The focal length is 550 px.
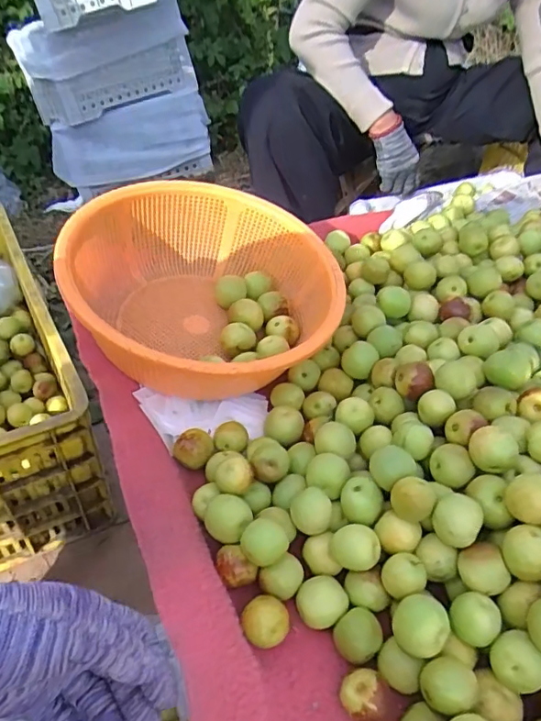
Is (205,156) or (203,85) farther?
(203,85)

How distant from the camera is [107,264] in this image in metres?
0.585

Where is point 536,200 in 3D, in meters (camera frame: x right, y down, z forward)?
(0.419, -0.252, 0.862)

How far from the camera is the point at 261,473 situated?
43.7cm

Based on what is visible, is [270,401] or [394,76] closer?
[270,401]

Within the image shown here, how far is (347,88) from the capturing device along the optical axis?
0.991 meters

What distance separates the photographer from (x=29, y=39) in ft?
4.233

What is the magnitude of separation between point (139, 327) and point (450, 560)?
1.217 ft

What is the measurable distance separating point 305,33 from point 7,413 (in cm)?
79.9

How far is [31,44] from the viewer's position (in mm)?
1290

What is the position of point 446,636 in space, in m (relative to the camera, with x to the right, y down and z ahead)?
(0.111, 0.173, 0.345)

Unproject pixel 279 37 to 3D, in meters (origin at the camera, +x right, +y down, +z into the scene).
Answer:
(0.031, -1.134, 1.920)

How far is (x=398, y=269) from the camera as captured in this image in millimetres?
631

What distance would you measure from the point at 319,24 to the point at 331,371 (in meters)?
0.715

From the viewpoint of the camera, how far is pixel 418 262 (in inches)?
24.35

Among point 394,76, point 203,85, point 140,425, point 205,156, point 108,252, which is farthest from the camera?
point 203,85

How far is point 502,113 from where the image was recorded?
1.197 m

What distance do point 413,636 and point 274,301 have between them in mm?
359

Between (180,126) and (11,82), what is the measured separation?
0.511 meters

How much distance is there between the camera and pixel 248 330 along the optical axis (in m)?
0.555

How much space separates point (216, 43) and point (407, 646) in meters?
2.115

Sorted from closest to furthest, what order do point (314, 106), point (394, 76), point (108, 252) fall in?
point (108, 252), point (314, 106), point (394, 76)

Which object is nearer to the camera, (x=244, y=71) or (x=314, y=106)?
(x=314, y=106)
